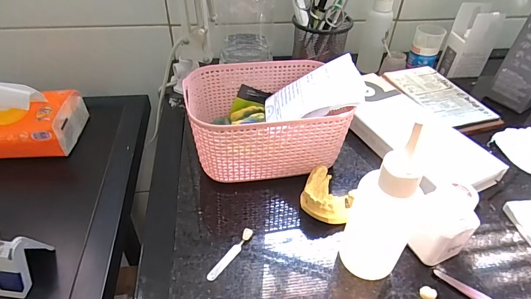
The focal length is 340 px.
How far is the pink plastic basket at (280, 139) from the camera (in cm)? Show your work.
Endpoints: (185, 112), (355, 112)
Physical span ≈ 19.1 cm
Span in pixels = 355 - 185 = 170 px
Distance from the camera = focal length × physical span / span in pixels = 340 × 19.1 / 170 = 38.2 cm
